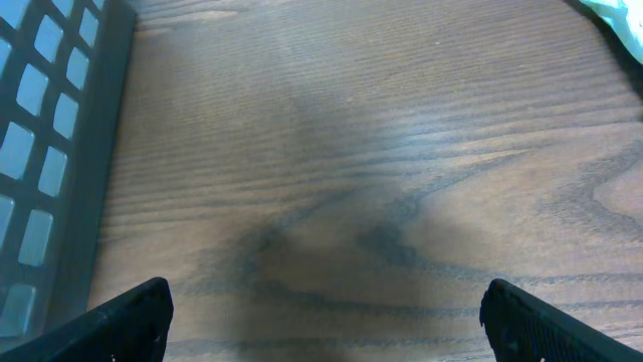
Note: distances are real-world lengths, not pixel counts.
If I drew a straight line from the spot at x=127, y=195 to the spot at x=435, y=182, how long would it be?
about 20.4 cm
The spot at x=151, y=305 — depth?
about 8.8 cm
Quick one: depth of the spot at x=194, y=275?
about 19.6 cm
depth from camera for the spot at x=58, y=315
about 17.3 cm
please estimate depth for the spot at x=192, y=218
about 20.9 cm
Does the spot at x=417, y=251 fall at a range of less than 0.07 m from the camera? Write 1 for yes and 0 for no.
0
